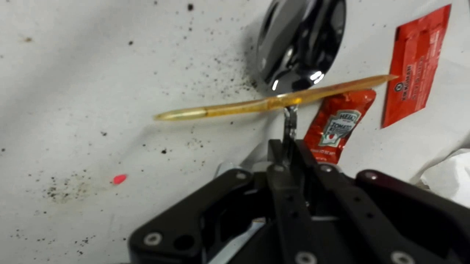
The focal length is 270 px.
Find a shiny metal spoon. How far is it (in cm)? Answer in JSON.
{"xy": [300, 44], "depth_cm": 12.9}
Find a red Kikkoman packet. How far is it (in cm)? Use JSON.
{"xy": [416, 62], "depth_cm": 19.6}
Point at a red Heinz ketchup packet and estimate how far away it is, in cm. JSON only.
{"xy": [339, 128], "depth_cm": 19.1}
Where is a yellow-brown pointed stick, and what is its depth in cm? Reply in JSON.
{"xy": [235, 107], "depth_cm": 15.1}
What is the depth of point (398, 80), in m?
0.20
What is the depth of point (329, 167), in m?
0.13
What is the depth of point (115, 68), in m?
0.12
